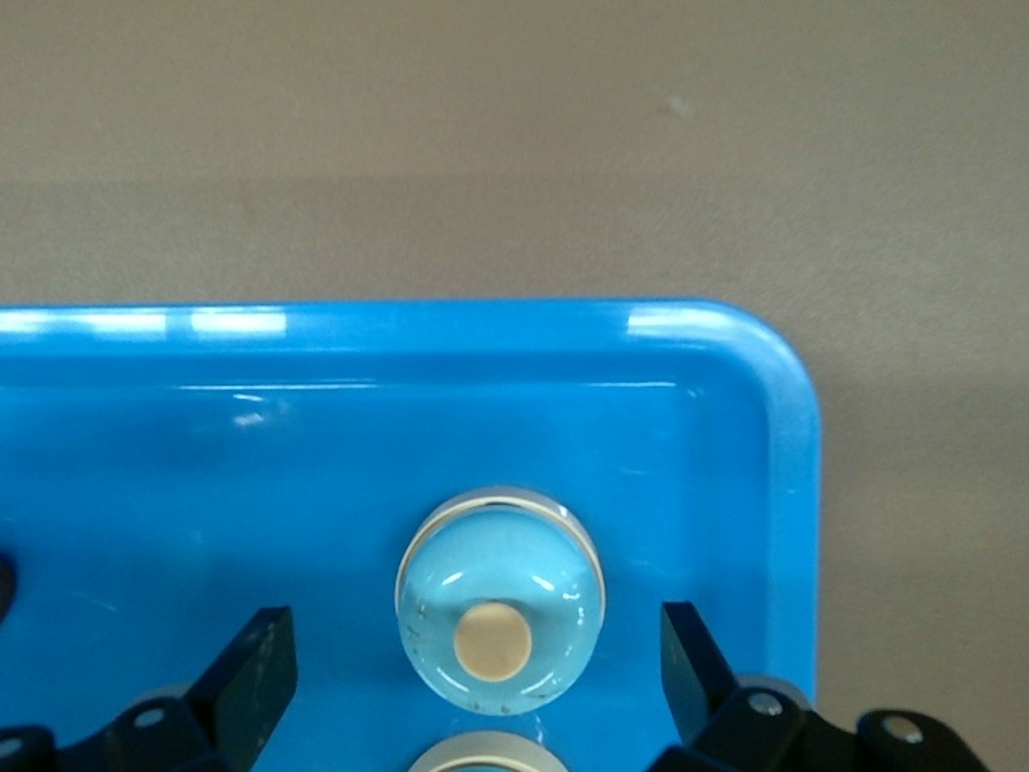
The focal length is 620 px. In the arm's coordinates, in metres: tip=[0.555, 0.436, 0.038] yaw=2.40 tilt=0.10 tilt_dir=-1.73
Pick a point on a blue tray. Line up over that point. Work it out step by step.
Blue tray: pixel (209, 465)
Where the gripper would land: (477, 615)
Error right in the picture ≈ -0.090 m
Error up in the picture ≈ 0.034 m
Picture right, in the arm's axes = (cos(yaw), sin(yaw)) = (cos(2.40), sin(2.40)) = (-0.737, 0.675)
Picture up, in the arm's axes = (-sin(yaw), cos(yaw)) = (-0.675, -0.737)
Move = error right × picture right + error up × picture up = -0.090 × (-0.737, 0.675) + 0.034 × (-0.675, -0.737) = (0.043, -0.086) m
New position = tip + move = (0.555, 0.436) + (0.043, -0.086) = (0.598, 0.350) m
Length of the move = √(0.043² + (-0.086)²) = 0.096 m
Lined up before the move (within 0.02 m)? 0.096 ≥ 0.02, so no
